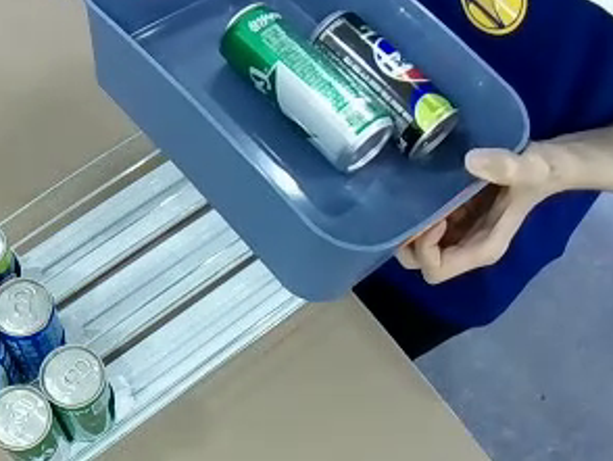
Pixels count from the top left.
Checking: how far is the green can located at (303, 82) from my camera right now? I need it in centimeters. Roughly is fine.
~51 centimeters
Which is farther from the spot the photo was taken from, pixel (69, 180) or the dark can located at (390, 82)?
pixel (69, 180)
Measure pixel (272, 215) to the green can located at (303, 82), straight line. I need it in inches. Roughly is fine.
~4 inches
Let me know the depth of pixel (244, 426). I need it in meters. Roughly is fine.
~0.69 meters
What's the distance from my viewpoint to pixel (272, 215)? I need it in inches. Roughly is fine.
~18 inches
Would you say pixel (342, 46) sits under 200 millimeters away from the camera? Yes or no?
no
